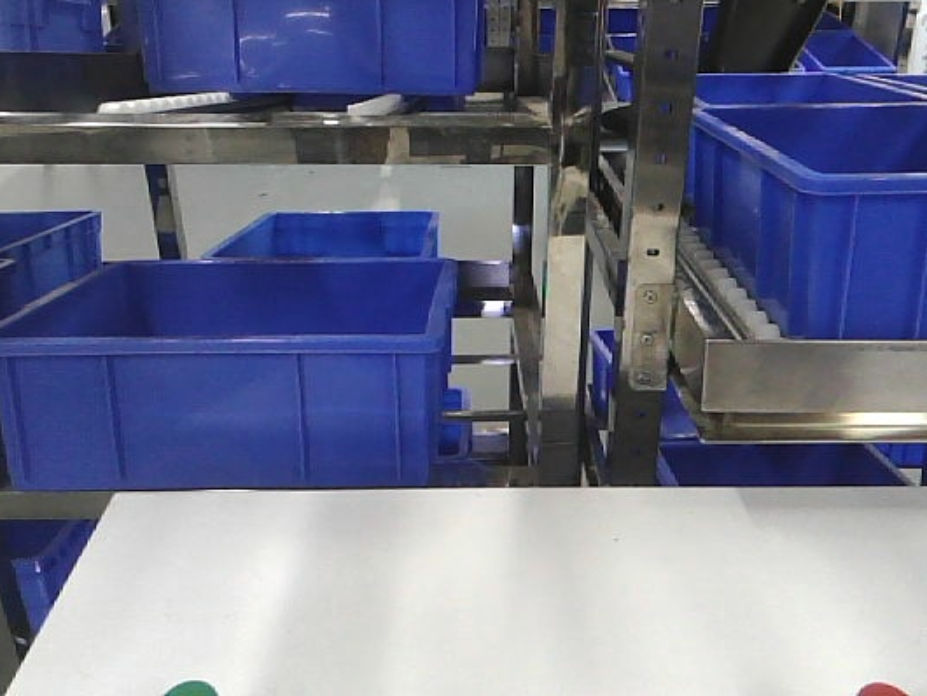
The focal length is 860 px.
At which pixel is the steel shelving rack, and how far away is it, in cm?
(726, 387), 77.0 cm
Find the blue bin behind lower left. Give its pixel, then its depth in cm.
(320, 233), 161.2 cm
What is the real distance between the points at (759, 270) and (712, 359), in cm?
16.9
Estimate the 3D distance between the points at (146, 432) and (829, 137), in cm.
93.0
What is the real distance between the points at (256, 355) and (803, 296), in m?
0.536
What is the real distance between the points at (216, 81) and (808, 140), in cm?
80.9
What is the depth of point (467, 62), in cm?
116.9
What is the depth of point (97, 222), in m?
1.611
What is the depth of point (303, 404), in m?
0.893
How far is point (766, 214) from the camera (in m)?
0.861
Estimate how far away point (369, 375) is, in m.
0.883
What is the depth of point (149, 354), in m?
0.875
